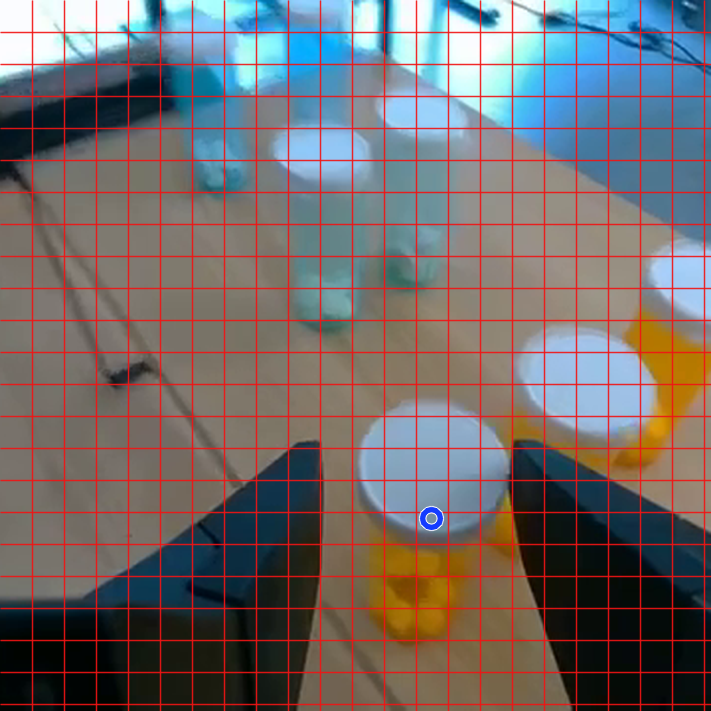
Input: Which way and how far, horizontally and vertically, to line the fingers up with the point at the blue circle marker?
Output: Right by 0 mm, then down by 6 mm
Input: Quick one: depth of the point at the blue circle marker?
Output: 106 mm
